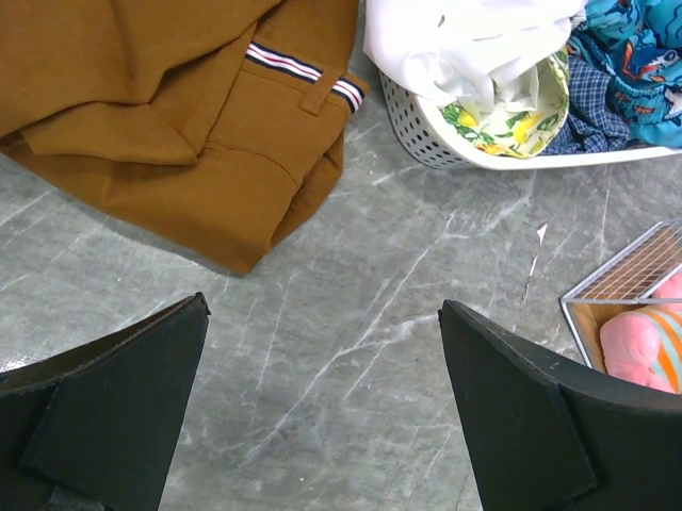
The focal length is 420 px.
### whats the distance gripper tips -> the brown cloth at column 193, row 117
The separation between the fingertips and the brown cloth at column 193, row 117 measures 18.6 cm.

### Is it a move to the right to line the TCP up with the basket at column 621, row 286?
Yes.

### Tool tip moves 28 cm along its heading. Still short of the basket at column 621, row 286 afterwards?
No.

